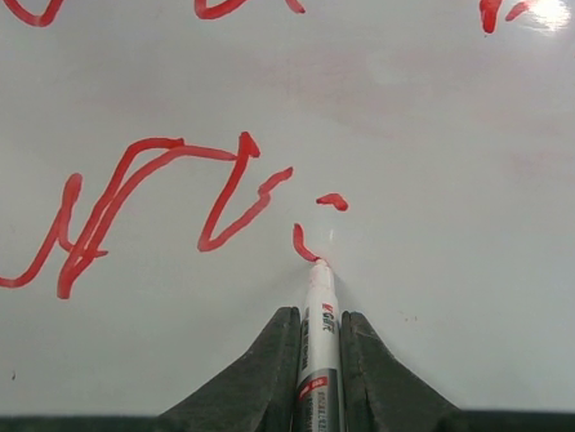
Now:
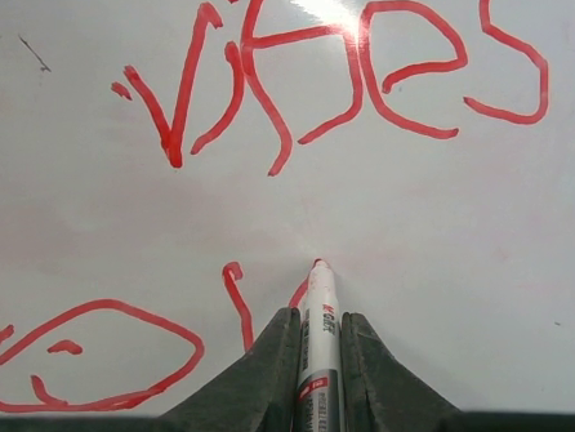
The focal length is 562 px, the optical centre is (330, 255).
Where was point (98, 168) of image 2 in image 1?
[414, 20]
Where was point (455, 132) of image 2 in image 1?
out of view
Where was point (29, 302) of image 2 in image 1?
[314, 147]
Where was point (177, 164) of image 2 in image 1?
[489, 29]
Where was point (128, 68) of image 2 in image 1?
out of view
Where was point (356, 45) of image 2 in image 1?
out of view
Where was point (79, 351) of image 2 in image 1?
[345, 208]
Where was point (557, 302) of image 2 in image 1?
out of view
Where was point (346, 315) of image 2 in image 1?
on the gripper
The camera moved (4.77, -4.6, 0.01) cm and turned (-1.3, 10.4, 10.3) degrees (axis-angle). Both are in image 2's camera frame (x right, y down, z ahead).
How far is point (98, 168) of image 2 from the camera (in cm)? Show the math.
In image 1: (414, 20)
Lens distortion: small
Without the rotation = (414, 20) rotated by (1.3, -10.4, -10.3) degrees = (268, 4)
Parallax in x = 268 - 98 = 170 px
Pixels from centre = 268 - 330 = -62 px
Depth = (focal length · move right - pixels from centre · move ahead) / parallax = (562 · 4.77 - (-62) · 0.01) / 170 = (2680.74 - (-0.62)) / 170 = 2681.36 / 170 = 15.8 cm
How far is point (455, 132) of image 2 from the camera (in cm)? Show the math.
In image 1: out of view, so can't triangulate
Estimated depth ≈ 17.4 cm
